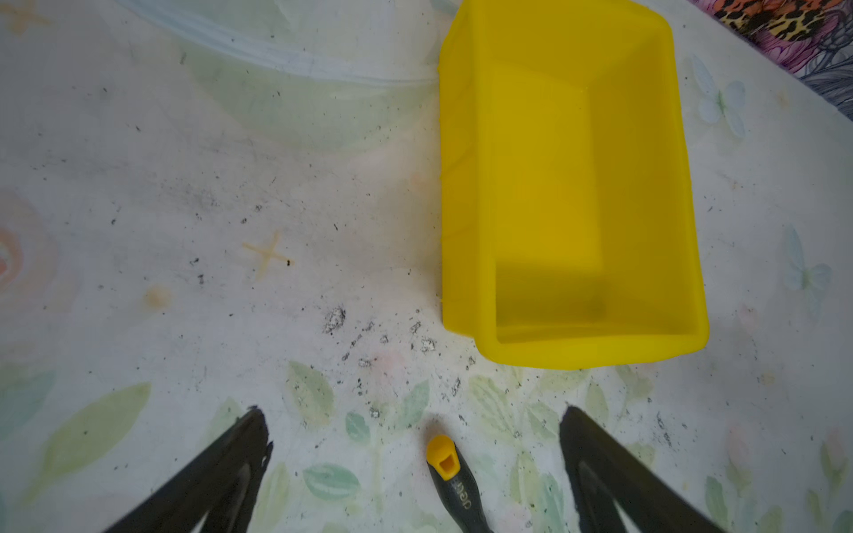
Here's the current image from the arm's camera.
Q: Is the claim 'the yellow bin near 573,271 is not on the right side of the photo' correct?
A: no
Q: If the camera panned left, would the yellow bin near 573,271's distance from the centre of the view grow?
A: yes
